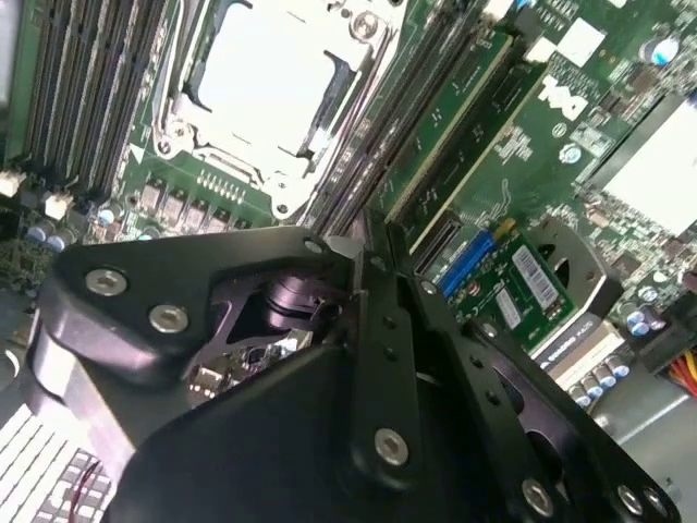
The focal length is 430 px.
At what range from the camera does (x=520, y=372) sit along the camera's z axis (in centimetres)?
10.8

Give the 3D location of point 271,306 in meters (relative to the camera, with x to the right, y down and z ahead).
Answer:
(-0.020, 0.013, 0.117)

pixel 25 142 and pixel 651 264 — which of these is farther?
pixel 651 264

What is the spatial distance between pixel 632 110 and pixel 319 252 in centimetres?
14.1

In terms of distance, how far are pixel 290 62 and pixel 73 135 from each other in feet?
0.331

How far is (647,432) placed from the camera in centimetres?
21.6

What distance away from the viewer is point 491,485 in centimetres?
6.8

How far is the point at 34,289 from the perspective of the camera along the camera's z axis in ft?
0.744

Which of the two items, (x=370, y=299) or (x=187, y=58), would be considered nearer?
(x=370, y=299)

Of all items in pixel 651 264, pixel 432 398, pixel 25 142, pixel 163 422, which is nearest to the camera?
pixel 163 422

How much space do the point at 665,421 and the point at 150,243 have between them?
247mm

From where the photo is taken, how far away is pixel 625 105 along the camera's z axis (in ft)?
0.548

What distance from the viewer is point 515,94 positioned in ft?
0.475

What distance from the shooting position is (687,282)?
20.3cm

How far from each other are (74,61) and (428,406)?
0.180m

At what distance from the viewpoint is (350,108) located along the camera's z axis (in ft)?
0.556

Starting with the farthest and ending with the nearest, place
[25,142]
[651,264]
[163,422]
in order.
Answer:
[651,264] → [25,142] → [163,422]

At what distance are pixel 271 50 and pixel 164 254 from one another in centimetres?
10.2

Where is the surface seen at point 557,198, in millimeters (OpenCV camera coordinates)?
(92, -26, 188)

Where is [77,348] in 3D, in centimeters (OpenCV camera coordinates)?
(-4.3, 1.5, 6.9)

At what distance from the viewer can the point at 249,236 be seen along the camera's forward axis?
4.28 inches

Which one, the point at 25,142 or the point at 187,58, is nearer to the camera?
the point at 187,58
